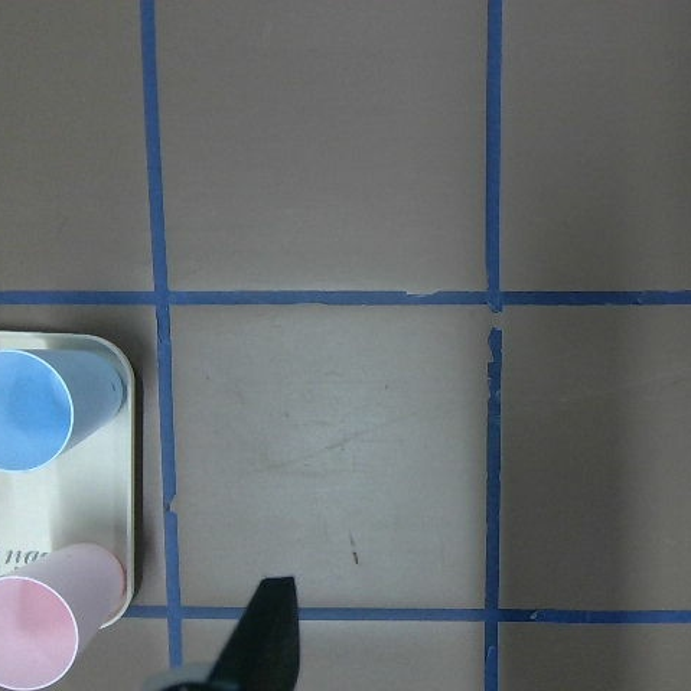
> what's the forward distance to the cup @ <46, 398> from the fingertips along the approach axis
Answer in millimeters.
~306 mm
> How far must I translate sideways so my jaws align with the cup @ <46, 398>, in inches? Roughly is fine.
Left 12 in
